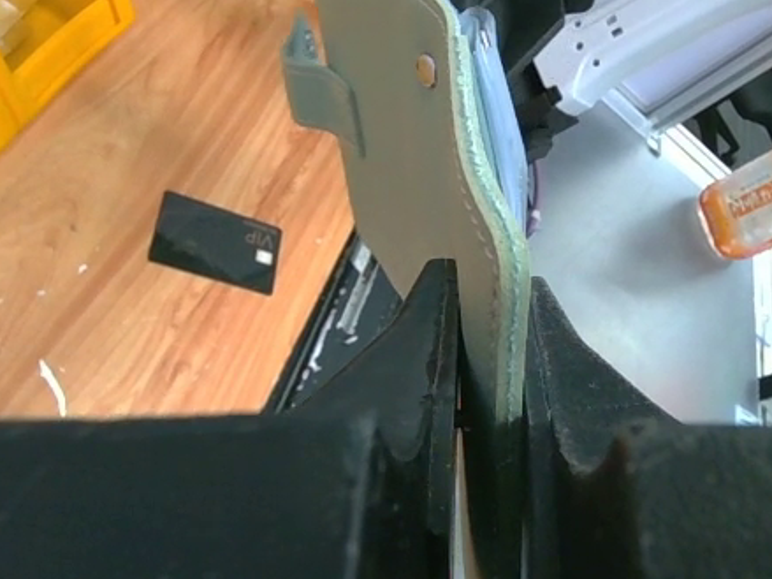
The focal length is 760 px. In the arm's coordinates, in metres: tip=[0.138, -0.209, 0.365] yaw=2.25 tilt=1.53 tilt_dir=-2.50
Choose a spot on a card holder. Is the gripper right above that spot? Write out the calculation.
Card holder: at (401, 106)
Going straight down, the gripper lands at: (60, 550)
Offset right in the image ≈ -0.032 m, ignoring height (the point only appears right of the landing spot because of the viewpoint)
Offset up in the image ≈ 0.019 m
Image right, in the arm's axes = (cos(yaw), sin(yaw)) = (cos(2.25), sin(2.25)) = (-0.628, 0.778)
Image up, in the arm's axes = (-sin(yaw), cos(yaw)) = (-0.778, -0.628)
Move = offset right × image right + offset up × image up = -0.032 × (-0.628, 0.778) + 0.019 × (-0.778, -0.628) = (0.005, -0.037) m
New position = tip + move = (0.138, -0.209) + (0.005, -0.037) = (0.143, -0.246) m
Length of the move = √(0.005² + (-0.037)²) = 0.037 m
Lined up (within 0.02 m)? 0.037 ≥ 0.02, so no
